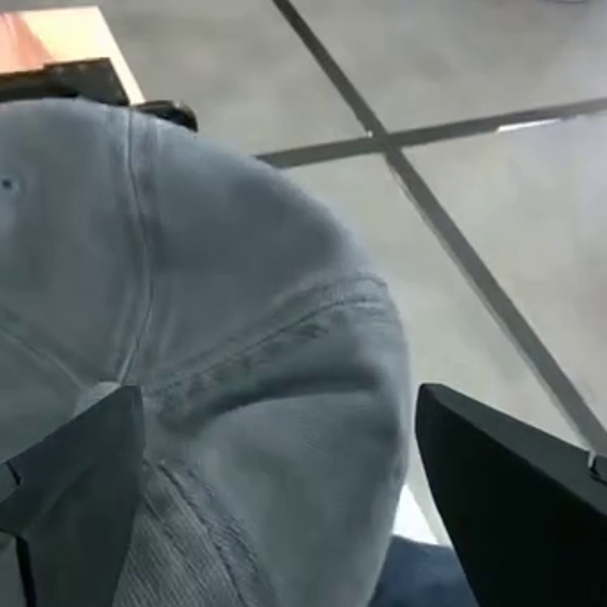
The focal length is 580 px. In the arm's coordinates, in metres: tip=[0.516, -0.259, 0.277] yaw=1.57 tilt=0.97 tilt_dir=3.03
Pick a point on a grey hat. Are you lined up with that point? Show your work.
Grey hat: pixel (61, 256)
Spot straight below the gripper: (293, 416)
Offset right in the picture: about -0.052 m
Offset up in the picture: about 0.047 m
Picture right, in the arm's axes = (cos(yaw), sin(yaw)) = (cos(1.57), sin(1.57)) = (0.001, 1.000)
Picture up, in the arm's axes = (-sin(yaw), cos(yaw)) = (-1.000, 0.001)
Move = offset right * picture right + offset up * picture up = -0.052 * (0.001, 1.000) + 0.047 * (-1.000, 0.001) = (-0.047, -0.052) m
New position = tip + move = (0.516, -0.259) + (-0.047, -0.052) = (0.469, -0.311) m
Length of the move = sqrt((-0.047)^2 + (-0.052)^2) = 0.070 m
Lined up (within 0.02 m)? 0.070 >= 0.02, so no
